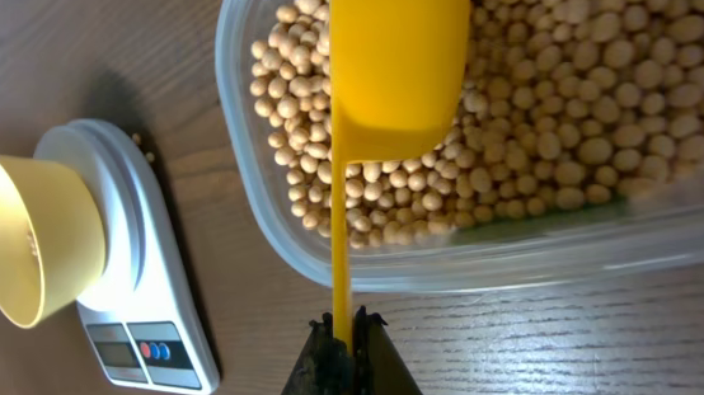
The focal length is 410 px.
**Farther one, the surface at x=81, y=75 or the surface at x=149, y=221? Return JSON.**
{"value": "surface at x=81, y=75"}

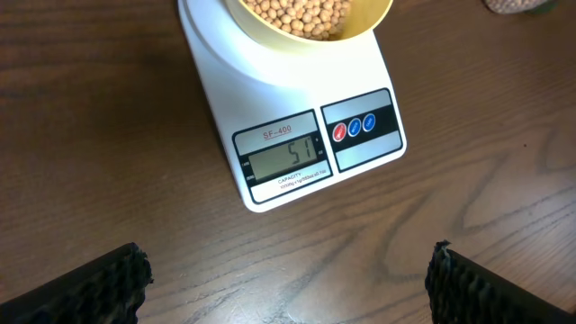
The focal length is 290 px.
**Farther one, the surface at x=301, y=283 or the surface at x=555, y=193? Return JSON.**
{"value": "surface at x=555, y=193"}

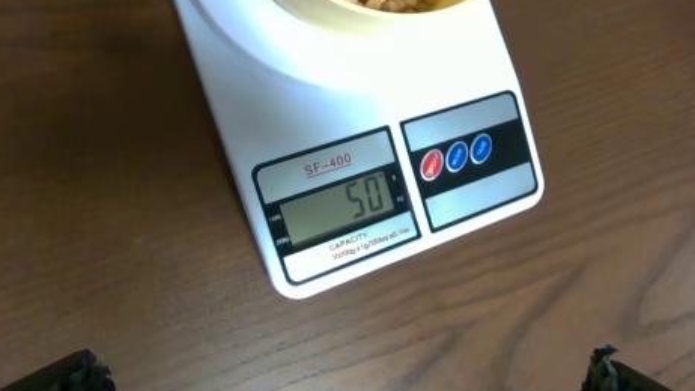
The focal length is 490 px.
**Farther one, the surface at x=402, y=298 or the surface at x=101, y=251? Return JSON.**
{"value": "surface at x=402, y=298"}

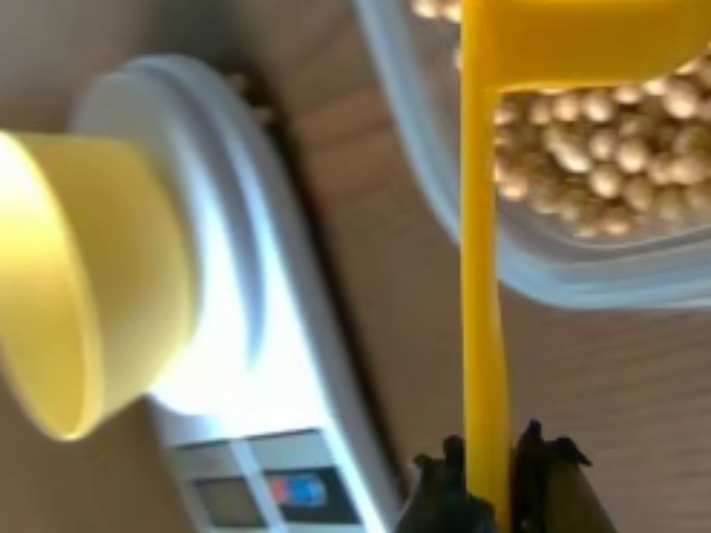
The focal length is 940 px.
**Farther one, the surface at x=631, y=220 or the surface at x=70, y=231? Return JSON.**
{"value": "surface at x=70, y=231"}

